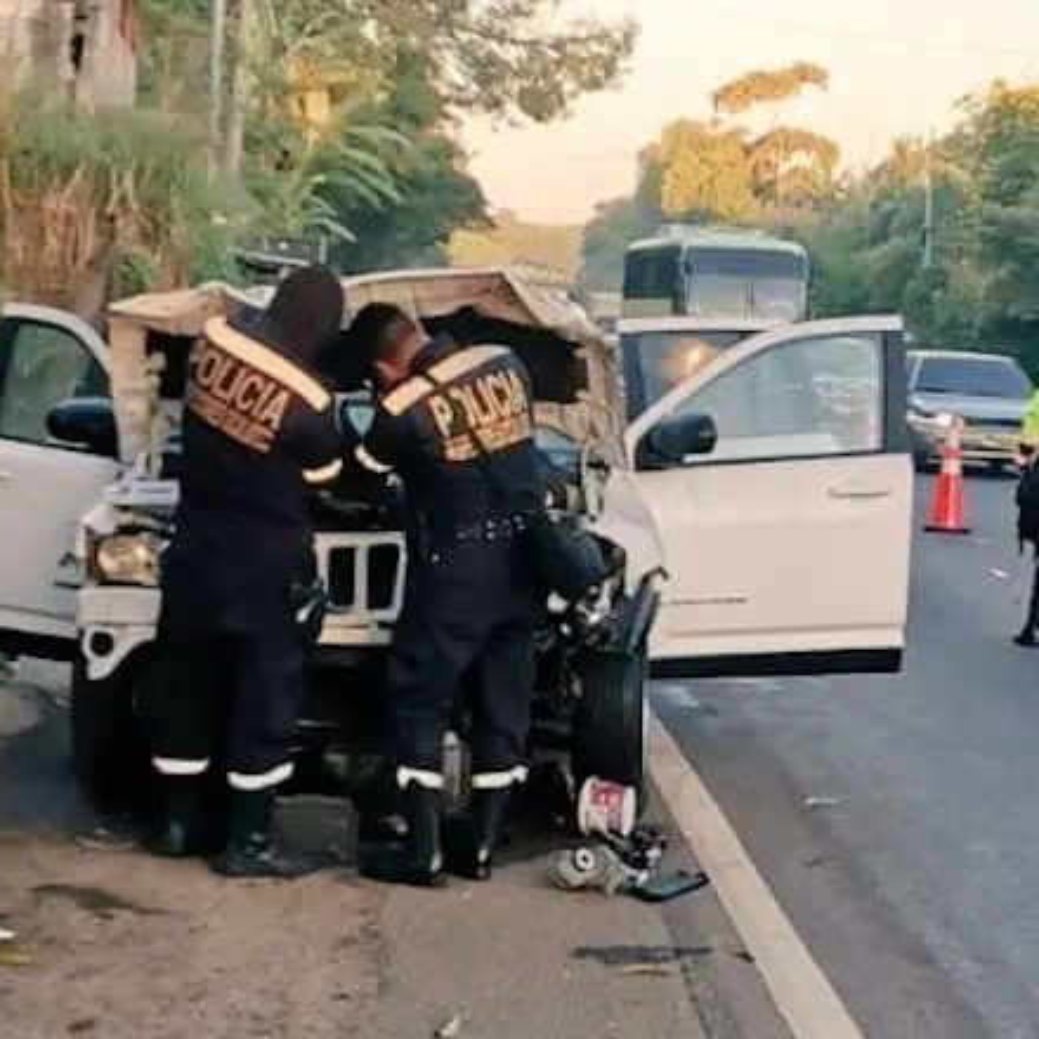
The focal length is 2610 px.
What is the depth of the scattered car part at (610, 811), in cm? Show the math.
Opposite edges: (575, 808), (637, 808)
Actual span ~ 19.8 cm
Span in pixels = 637 - 575 = 62 px
Depth = focal length * actual span / span in pixels = 2610 * 19.8 / 62 = 833.5 cm
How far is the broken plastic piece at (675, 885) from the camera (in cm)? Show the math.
Opposite edges: (633, 895), (703, 872)
Actual span ~ 22.6 cm
Span in pixels = sqrt((703 - 633)**2 + (895 - 872)**2) = 74 px
Depth = focal length * actual span / span in pixels = 2610 * 22.6 / 74 = 797.1 cm
